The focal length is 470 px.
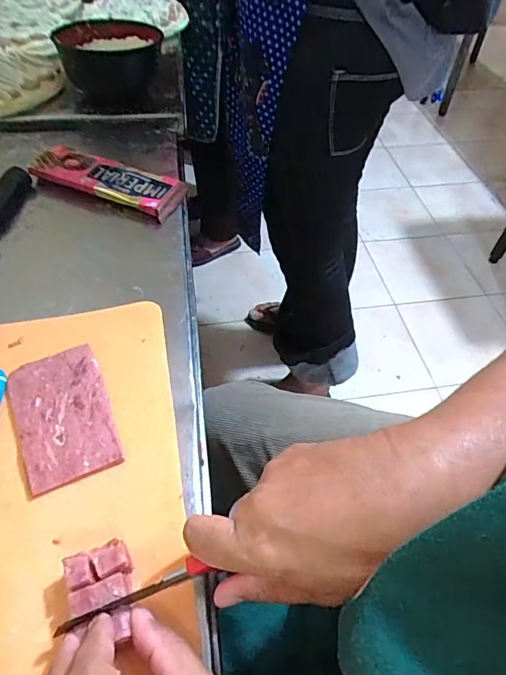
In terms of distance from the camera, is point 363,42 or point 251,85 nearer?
point 363,42

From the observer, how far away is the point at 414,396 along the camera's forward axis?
1.207 metres

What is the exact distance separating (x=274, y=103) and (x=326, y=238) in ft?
0.897

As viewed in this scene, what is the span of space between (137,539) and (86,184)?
37.1 centimetres

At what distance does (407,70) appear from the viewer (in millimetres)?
612

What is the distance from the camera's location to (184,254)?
46.4cm

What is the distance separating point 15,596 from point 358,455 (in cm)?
21.6

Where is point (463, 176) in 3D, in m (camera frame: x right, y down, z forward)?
(0.848, -0.645, 1.881)

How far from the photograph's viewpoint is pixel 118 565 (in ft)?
0.872

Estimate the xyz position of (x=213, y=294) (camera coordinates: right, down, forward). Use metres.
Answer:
(-0.114, -0.126, 1.355)

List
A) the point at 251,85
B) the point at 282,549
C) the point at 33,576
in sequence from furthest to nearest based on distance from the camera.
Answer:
1. the point at 251,85
2. the point at 33,576
3. the point at 282,549

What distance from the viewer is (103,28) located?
25.66 inches

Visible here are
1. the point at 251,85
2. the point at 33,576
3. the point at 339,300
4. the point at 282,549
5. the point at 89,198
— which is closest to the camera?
the point at 282,549

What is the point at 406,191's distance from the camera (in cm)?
178.2

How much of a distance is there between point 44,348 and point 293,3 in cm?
45.4

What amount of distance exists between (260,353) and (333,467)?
1041 millimetres

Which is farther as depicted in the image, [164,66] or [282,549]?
[164,66]

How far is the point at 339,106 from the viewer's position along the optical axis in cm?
58.5

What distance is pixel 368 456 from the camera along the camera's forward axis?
9.25 inches

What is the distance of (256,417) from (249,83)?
0.428m

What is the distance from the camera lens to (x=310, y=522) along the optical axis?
225 millimetres

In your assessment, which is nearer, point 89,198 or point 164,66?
point 89,198

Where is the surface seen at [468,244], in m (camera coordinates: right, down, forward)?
(0.755, -0.325, 1.643)
